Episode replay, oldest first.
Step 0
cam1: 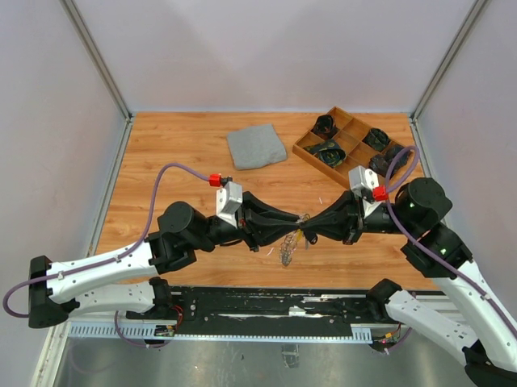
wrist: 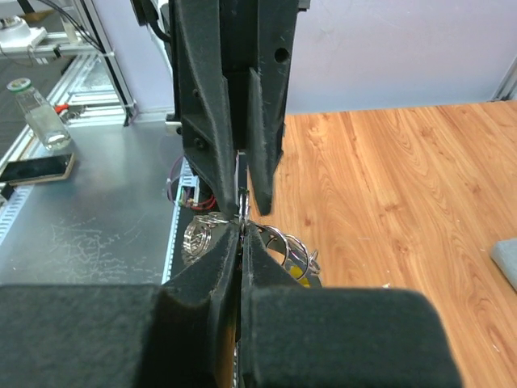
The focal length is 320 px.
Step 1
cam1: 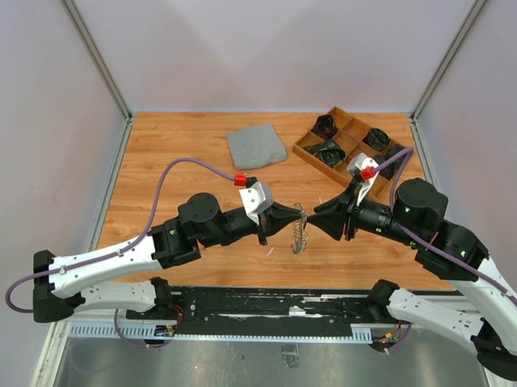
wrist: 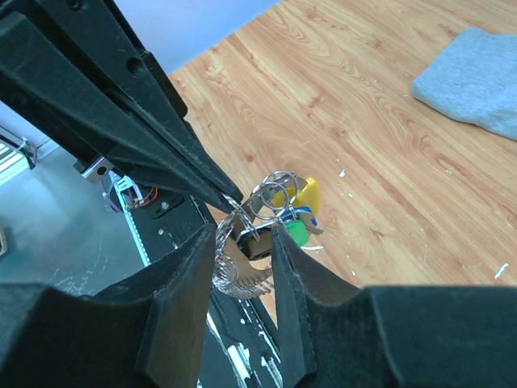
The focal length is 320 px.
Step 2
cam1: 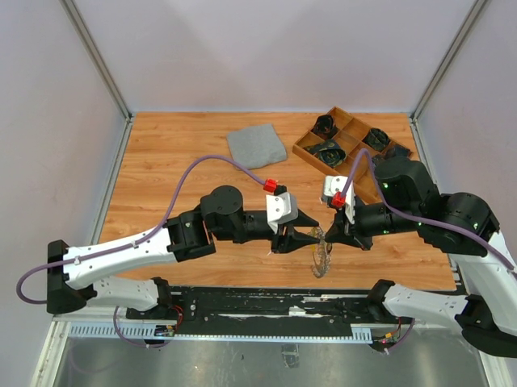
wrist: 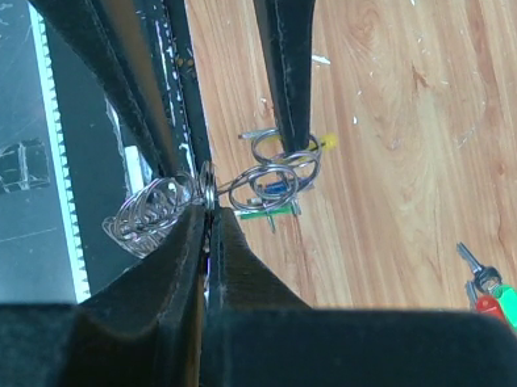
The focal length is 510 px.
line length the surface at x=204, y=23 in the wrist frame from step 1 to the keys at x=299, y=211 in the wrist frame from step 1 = 0.753 meters
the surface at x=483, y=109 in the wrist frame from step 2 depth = 0.478 meters
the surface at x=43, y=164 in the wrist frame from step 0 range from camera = 0.734 meters
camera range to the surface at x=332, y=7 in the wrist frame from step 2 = 0.473 meters
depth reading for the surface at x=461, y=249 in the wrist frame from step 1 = 0.433 meters
